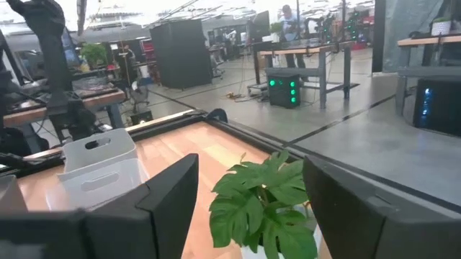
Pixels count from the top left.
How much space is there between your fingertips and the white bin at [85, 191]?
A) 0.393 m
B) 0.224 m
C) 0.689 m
A)
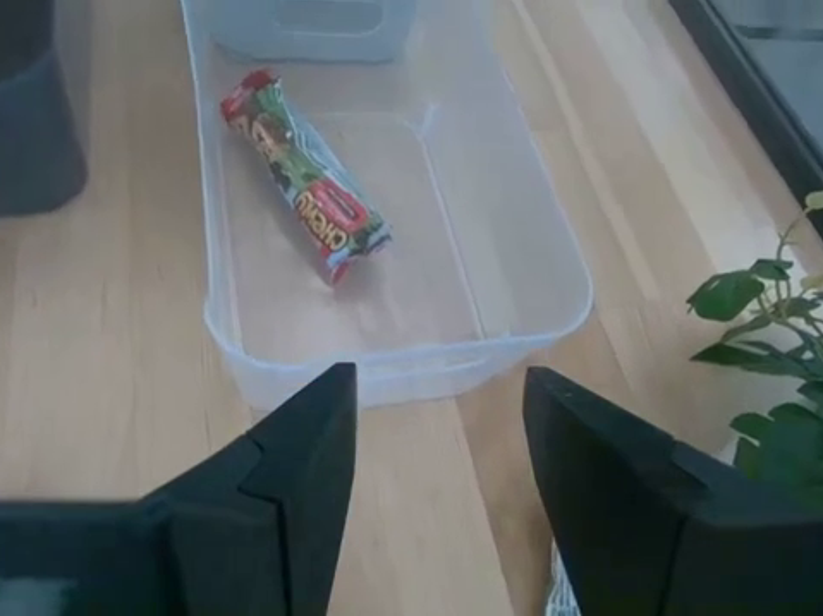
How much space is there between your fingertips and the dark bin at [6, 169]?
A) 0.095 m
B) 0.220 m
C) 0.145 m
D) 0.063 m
B)
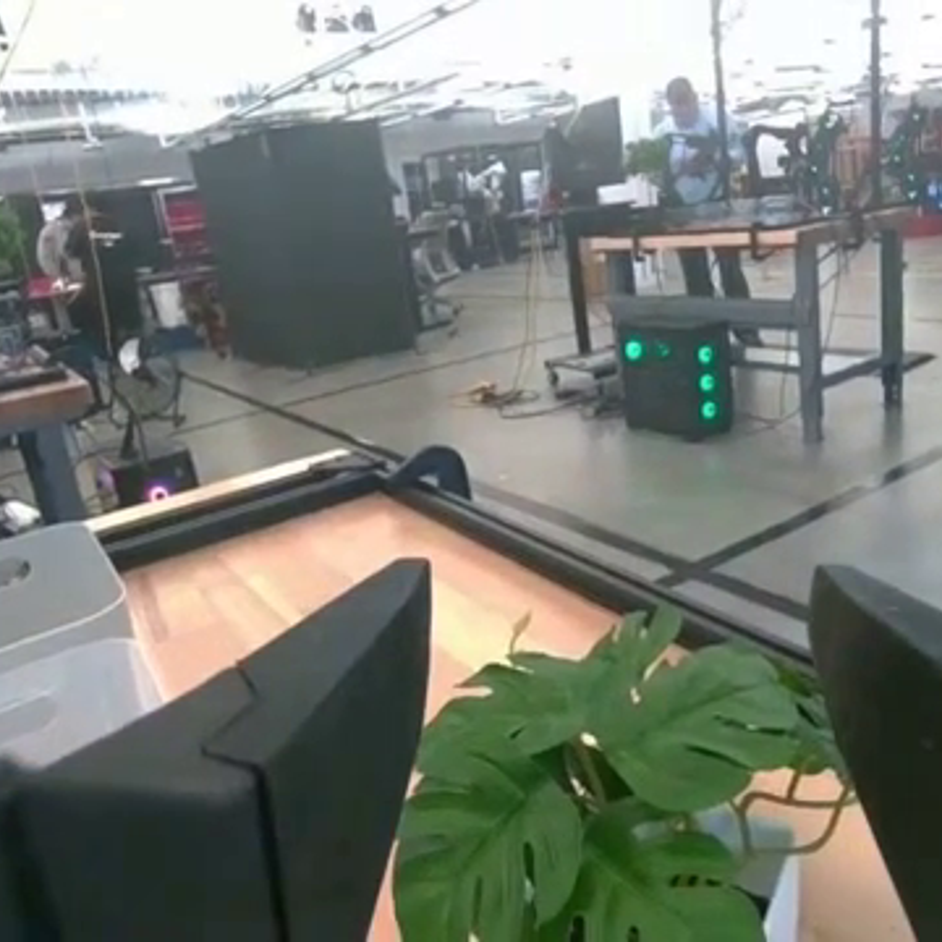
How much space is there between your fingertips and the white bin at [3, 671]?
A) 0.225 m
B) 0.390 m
B)
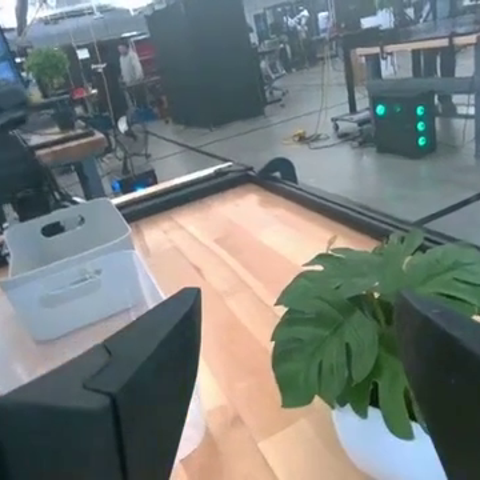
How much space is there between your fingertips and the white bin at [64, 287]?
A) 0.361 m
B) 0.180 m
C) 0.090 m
A)
